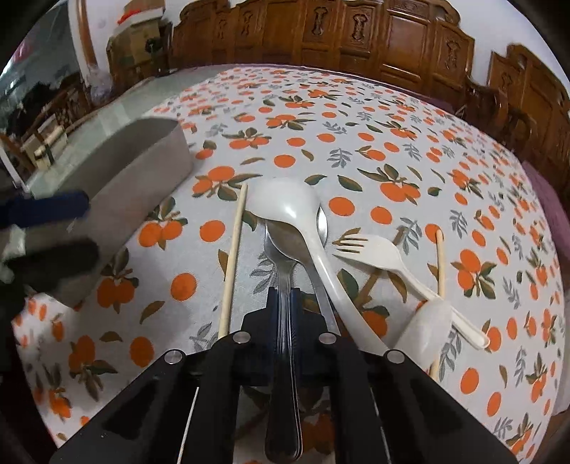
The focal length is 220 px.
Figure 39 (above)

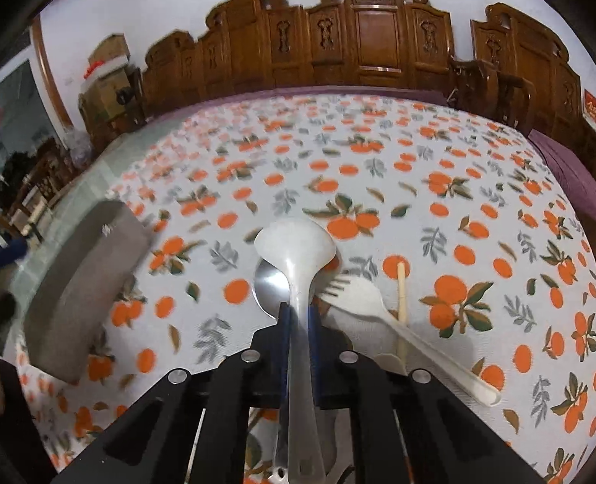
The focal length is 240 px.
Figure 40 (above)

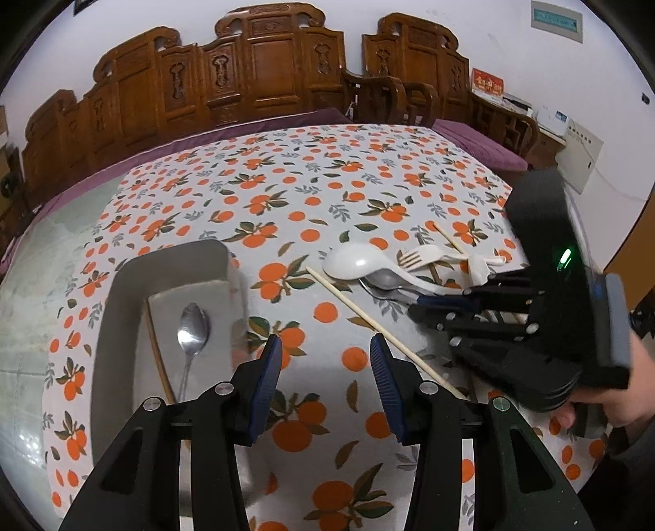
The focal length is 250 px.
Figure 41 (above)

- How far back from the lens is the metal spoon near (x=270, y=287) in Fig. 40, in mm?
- 150 mm
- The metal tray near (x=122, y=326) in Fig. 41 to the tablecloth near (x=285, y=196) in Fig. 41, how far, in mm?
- 264 mm
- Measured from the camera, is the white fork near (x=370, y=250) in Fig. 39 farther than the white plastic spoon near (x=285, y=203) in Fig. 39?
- no
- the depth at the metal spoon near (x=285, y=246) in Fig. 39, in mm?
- 149 mm
